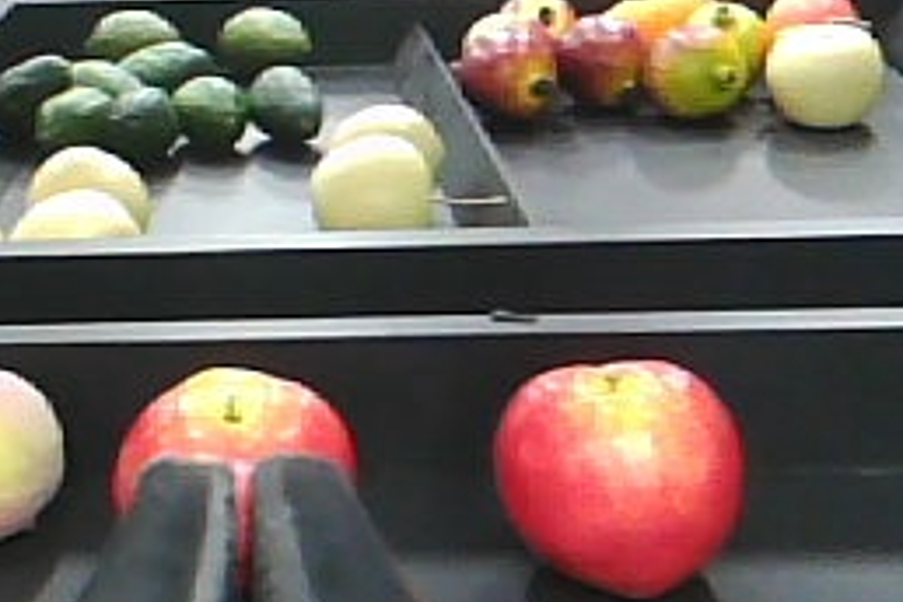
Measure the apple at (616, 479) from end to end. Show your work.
Real size ≈ 9.5 cm
Endpoints: (498, 479), (743, 479)
Size in pixels = 743 − 498 = 245 px
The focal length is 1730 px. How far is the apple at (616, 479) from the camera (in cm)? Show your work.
Depth = focal length × real size / size in pixels = 1730 × 9.5 / 245 = 67.1 cm
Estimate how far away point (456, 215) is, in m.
1.075
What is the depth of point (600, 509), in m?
0.667
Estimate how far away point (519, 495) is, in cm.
69.8
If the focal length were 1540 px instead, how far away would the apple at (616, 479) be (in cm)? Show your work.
Depth = focal length × real size / size in pixels = 1540 × 9.5 / 245 = 59.7 cm
